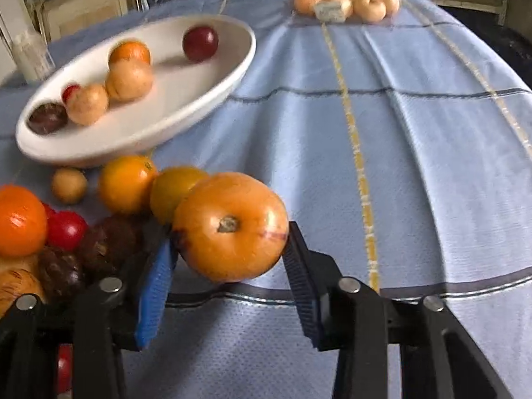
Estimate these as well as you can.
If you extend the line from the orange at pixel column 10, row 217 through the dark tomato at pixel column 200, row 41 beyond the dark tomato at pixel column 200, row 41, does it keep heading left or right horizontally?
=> right
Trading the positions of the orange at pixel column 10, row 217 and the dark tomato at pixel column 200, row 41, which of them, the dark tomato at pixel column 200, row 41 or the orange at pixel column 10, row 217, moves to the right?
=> the orange
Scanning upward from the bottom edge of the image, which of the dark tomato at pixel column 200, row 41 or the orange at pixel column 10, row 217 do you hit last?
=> the dark tomato
